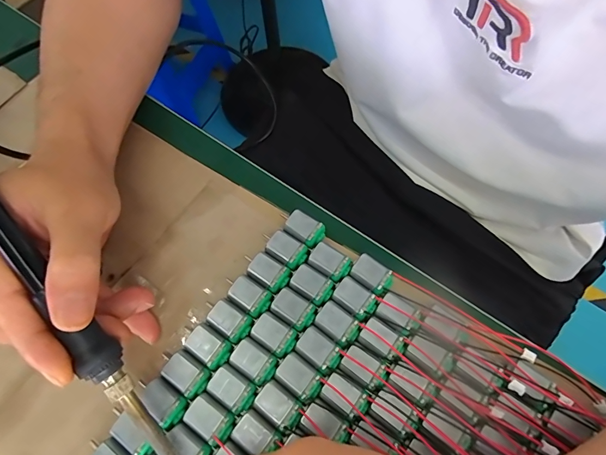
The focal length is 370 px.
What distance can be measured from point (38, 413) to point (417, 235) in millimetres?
395

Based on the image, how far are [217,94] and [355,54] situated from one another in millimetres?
1116

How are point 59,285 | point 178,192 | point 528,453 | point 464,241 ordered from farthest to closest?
1. point 464,241
2. point 178,192
3. point 528,453
4. point 59,285

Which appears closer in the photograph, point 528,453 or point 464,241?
point 528,453

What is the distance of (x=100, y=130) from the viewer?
0.801 ft

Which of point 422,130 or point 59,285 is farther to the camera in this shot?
point 422,130

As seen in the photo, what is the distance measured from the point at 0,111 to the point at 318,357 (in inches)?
13.25

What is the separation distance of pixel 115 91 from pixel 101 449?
0.23 metres

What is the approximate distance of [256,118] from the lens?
124.9 cm

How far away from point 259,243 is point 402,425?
14.3 cm

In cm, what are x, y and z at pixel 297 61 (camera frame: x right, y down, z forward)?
(-1.8, -52.6, 117.0)

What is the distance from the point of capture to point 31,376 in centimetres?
23.0

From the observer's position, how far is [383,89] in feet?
0.96

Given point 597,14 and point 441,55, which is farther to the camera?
point 441,55

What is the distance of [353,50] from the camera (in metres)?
0.28

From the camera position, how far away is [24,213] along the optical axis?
0.609 feet

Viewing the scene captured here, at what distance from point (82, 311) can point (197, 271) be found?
0.300ft

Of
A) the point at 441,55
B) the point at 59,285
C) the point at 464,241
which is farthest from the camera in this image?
the point at 464,241

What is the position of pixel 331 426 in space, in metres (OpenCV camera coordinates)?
(0.016, 0.110, 0.204)

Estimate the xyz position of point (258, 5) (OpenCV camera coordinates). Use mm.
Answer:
(-114, -563, 935)

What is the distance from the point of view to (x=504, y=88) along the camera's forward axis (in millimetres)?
241

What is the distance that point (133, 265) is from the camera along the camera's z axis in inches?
10.18

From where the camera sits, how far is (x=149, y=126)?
0.985 feet
